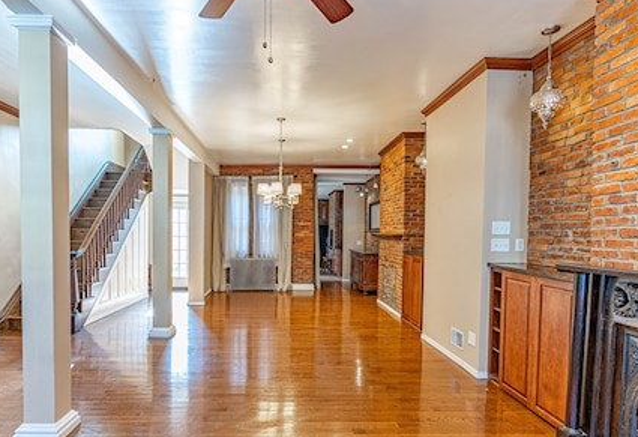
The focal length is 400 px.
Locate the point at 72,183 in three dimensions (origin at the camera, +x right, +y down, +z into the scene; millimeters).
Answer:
(-4235, -578, 6494)

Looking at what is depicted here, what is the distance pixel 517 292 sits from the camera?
10.8ft

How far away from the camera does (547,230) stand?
3.64 m

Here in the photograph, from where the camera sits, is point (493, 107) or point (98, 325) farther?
point (98, 325)

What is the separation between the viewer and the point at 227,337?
4.80 metres

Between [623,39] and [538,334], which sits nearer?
[623,39]

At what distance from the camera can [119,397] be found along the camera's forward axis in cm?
294

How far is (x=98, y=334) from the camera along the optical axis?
475cm

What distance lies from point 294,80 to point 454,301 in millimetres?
2750

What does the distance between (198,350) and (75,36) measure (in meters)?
3.14

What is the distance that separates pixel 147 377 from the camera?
3368 millimetres

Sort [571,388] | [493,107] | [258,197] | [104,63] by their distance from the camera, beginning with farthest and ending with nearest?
[258,197]
[493,107]
[104,63]
[571,388]

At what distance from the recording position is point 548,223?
363cm

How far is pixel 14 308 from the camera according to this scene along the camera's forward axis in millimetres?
4674

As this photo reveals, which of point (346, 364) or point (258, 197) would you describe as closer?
point (346, 364)

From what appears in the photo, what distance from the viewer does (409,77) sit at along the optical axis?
4047mm

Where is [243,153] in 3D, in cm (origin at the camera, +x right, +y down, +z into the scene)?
(-154, -126, 792)

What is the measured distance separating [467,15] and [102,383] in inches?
159

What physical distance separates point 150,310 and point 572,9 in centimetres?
639

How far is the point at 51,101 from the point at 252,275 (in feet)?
21.8

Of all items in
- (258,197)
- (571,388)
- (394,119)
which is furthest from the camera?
(258,197)

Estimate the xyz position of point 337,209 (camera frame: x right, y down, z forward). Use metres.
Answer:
(0.43, -0.21, 11.17)

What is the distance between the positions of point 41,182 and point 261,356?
2705 millimetres
